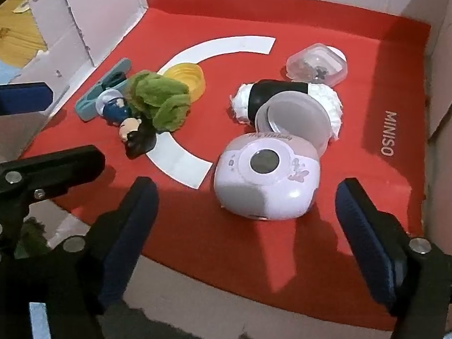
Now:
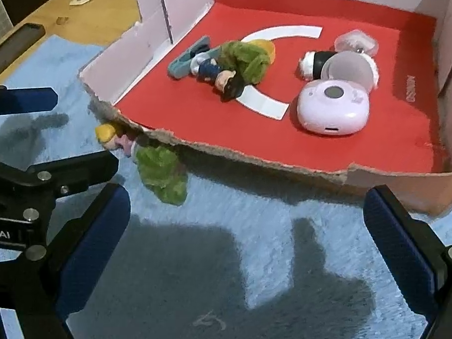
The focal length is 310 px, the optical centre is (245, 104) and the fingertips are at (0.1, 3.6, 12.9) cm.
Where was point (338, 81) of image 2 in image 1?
[276, 139]
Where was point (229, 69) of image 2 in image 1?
[135, 115]
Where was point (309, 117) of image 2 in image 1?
[228, 199]
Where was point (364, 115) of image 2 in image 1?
[308, 195]
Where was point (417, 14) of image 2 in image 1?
[405, 18]
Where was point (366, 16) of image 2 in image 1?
[335, 22]
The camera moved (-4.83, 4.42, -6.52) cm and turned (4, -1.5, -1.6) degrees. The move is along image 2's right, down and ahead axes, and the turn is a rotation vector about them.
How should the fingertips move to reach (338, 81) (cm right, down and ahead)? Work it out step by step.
Same point in image 1: (276, 139)
Lens distortion: small
Without the rotation = (276, 139) rotated by (-4, 1.5, 1.6) degrees = (283, 162)
Parallax in y = 162 - 81 = 81 px
Pixels from centre = 162 - 104 = 58 px
Depth = (focal length × move down - pixels from centre × move ahead) / parallax = (310 × 4.42 - 58 × (-6.52)) / 81 = (1370.2 - (-378.16)) / 81 = 1748.36 / 81 = 21.6 cm
Right of the camera ≈ 6.7 cm
Down from the camera ≈ -1.7 cm
Offset = (right, down, depth) - fingertips = (6.7, -1.7, 21.6) - (0.1, 3.6, 12.9) = (6.6, -5.3, 8.7) cm
Is that point where the fingertips would close? no
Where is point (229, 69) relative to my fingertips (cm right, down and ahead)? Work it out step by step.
Same point in image 1: (135, 115)
Lens distortion: small
Without the rotation = (135, 115) rotated by (-4, 1.5, 1.6) degrees = (143, 134)
Parallax in x = 143 - 229 = -86 px
Pixels from centre = 143 - 245 = -102 px
Depth = (focal length × move right - pixels from centre × move ahead) / parallax = (310 × (-4.83) - (-102) × (-6.52)) / (-86) = (-1497.3 - 665.04) / (-86) = -2162.34 / (-86) = 25.1 cm
Right of the camera = (x - centre x) × depth / focal length = (229 - 245) × 25.1 / 310 = -1.3 cm
Down from the camera = (y - centre y) × depth / focal length = (69 - 104) × 25.1 / 310 = -2.8 cm
Offset = (right, down, depth) - fingertips = (-1.3, -2.8, 25.1) - (0.1, 3.6, 12.9) = (-1.4, -6.4, 12.2) cm
Is that point where the fingertips would close? no
